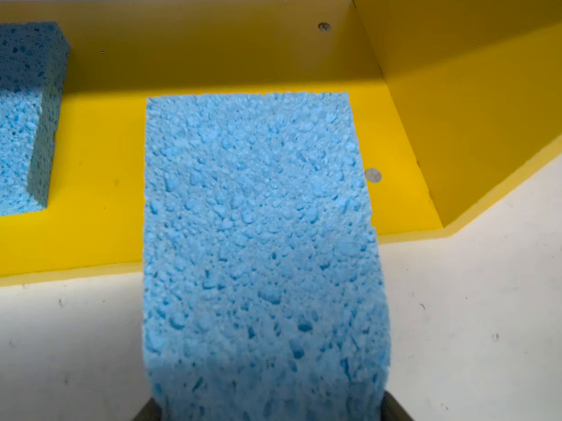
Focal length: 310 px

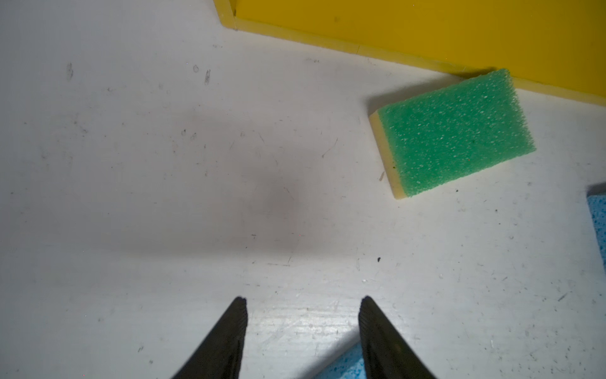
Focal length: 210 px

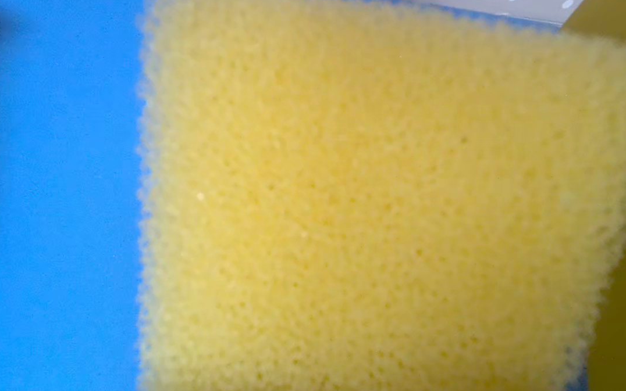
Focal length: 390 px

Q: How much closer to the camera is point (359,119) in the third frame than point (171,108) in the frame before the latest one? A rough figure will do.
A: 11 centimeters
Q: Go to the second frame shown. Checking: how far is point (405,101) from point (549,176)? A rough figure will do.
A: 16 centimeters
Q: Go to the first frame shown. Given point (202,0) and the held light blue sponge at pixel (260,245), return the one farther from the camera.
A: point (202,0)
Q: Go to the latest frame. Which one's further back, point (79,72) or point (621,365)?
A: point (79,72)
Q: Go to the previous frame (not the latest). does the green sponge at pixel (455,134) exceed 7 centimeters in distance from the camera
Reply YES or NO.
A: YES
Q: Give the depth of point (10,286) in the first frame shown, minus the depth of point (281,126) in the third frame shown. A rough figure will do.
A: 9 centimeters
